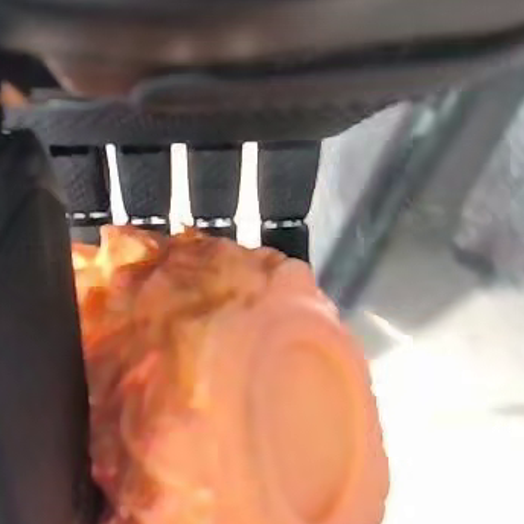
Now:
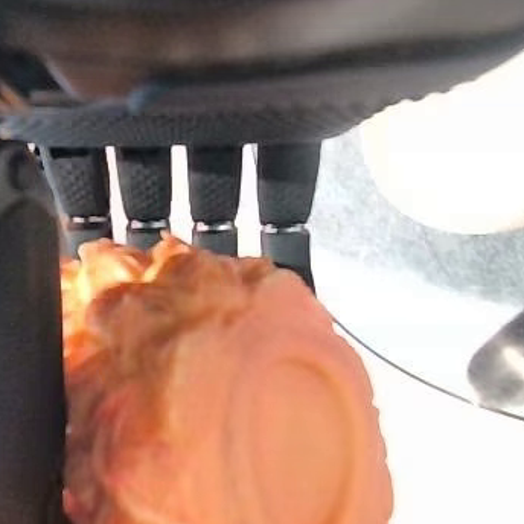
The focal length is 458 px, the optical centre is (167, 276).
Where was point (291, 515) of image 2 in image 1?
moved
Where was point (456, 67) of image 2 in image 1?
on the gripper
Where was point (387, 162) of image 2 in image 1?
hidden
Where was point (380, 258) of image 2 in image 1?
hidden
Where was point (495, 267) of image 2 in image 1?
hidden
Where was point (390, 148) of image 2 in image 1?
hidden
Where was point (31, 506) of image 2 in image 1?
on the gripper
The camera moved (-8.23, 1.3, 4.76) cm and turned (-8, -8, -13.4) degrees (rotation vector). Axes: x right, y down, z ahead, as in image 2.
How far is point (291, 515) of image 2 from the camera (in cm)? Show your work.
Match in image 1: it moved, so can't triangulate
Depth by eye ≈ 8.2 cm
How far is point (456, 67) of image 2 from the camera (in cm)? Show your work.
Match in image 1: it moves with the camera, so can't triangulate
Depth by eye ≈ 5.2 cm
